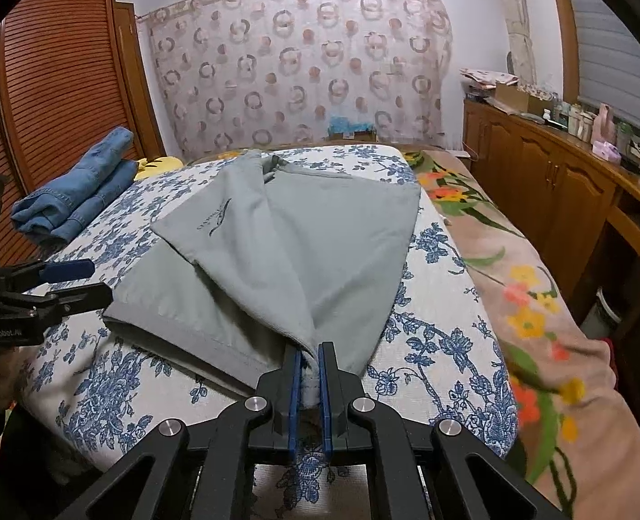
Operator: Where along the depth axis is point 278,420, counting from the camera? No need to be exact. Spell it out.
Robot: Seven centimetres
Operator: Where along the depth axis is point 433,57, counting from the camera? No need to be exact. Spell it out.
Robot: One hundred forty-nine centimetres
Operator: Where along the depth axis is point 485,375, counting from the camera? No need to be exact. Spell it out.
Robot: Thirteen centimetres
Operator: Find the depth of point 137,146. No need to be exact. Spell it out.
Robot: One hundred eleven centimetres
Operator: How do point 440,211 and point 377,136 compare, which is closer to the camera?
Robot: Point 440,211
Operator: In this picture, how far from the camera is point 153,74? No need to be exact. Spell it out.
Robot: One hundred sixty-one centimetres
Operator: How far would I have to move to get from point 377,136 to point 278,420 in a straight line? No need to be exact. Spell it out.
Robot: Two hundred ten centimetres
